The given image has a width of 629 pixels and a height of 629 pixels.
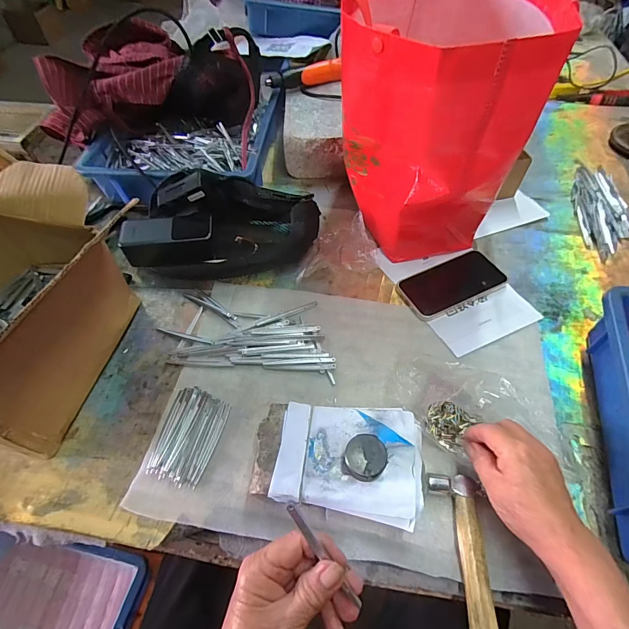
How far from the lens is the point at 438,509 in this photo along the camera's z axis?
36.3 cm

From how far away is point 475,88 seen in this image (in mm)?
343

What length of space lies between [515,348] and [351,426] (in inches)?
9.63

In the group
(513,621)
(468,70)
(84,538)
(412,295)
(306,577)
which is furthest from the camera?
(513,621)

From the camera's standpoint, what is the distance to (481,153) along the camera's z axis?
1.346 feet

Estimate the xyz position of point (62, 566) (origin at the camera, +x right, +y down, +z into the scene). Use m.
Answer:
(-0.378, 0.379, 0.550)

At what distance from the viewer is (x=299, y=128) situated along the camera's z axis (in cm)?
60.9

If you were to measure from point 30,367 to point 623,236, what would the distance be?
0.78 meters

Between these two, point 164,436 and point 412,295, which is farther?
point 412,295

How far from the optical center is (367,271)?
1.745 ft

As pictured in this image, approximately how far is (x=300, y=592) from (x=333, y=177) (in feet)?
1.95

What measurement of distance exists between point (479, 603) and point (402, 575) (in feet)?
0.21

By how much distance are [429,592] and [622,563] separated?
17.9 cm

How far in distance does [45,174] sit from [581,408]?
25.62 inches

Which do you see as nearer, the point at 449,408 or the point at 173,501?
the point at 173,501

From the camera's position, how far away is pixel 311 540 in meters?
0.26

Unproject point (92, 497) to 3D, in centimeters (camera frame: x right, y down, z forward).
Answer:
(-22.6, 18.6, 37.3)

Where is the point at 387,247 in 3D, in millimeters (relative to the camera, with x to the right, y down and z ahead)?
(109, -100, 548)

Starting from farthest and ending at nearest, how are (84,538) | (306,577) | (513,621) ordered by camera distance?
(513,621), (84,538), (306,577)

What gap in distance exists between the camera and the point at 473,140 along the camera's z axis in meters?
0.39

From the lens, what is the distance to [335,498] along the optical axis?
1.099 ft

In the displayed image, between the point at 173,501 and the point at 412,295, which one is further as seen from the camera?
the point at 412,295

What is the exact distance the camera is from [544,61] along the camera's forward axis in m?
0.34
